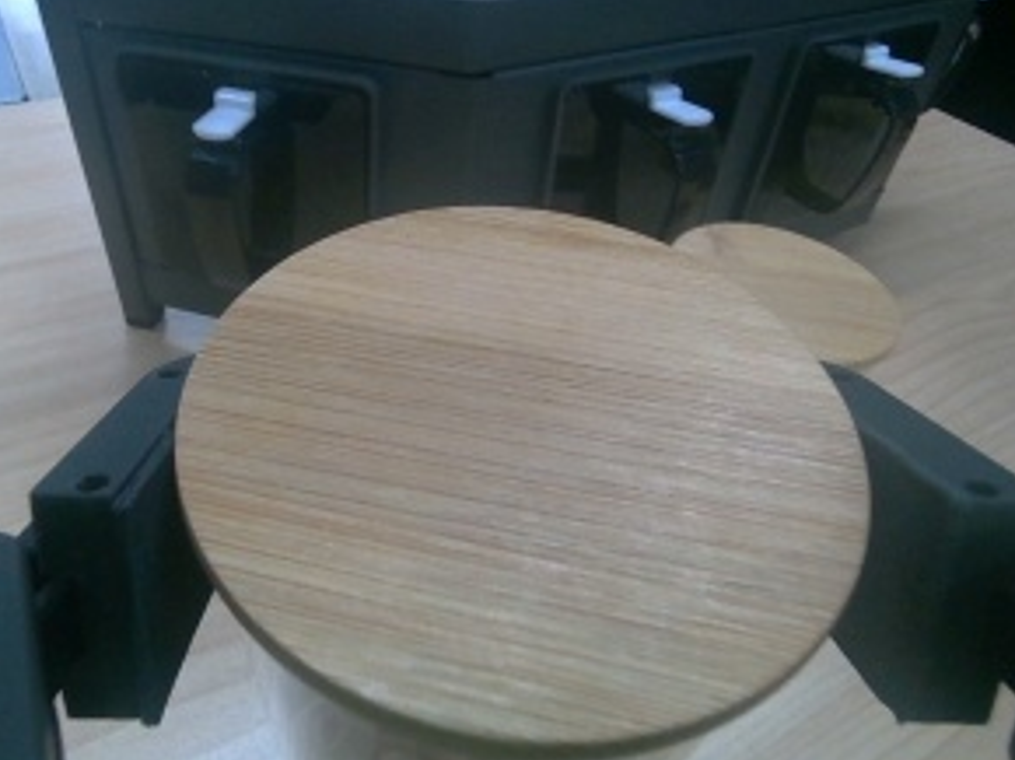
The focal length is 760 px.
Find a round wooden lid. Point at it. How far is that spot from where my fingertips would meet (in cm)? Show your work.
Where the fingertips would meet: at (494, 400), depth ≈ 11.4 cm
Round wooden lid: at (813, 288), depth ≈ 22.4 cm
Ahead = object depth - fingertip depth = 22.4 - 11.4 = 11.0 cm
Right of the fingertips ≈ 10.4 cm
Down from the fingertips ≈ -2.6 cm
Straight-line distance = √(ahead² + right² + down²) = √(11.0² + 10.4² + (-2.6)²) = 15.4 cm
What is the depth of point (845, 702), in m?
0.218
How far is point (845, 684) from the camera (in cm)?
22.3
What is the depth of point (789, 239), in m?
0.243
